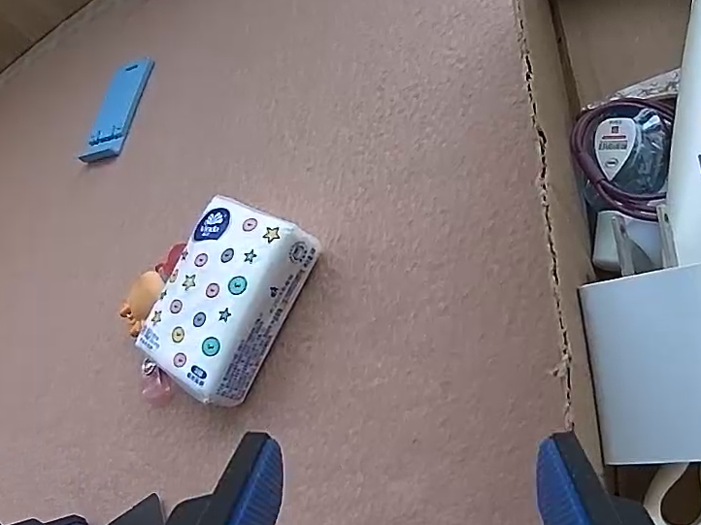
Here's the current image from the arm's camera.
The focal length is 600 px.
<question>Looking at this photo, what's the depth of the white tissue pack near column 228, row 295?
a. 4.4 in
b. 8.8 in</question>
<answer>b. 8.8 in</answer>
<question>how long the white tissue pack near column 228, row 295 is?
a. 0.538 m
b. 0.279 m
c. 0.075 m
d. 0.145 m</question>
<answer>c. 0.075 m</answer>
